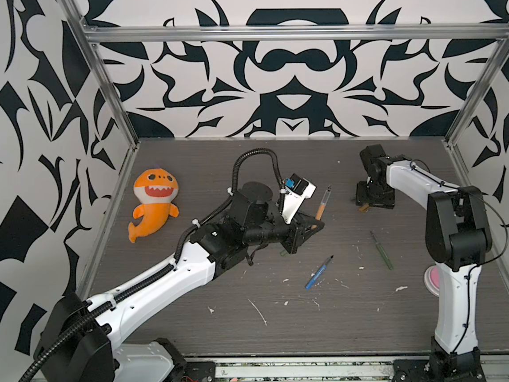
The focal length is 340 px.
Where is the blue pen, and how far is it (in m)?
(319, 272), 0.912 m
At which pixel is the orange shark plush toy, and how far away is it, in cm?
(156, 189), 98.8 cm
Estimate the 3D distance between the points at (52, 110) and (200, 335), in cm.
67.5
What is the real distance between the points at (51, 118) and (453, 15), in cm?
111.8
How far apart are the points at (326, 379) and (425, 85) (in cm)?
93.0
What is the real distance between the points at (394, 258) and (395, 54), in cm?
61.7
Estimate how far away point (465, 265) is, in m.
0.604
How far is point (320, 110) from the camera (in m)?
1.196
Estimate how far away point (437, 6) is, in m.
0.926
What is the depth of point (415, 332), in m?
0.828
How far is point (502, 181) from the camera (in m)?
1.018
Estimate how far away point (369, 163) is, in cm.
89.1
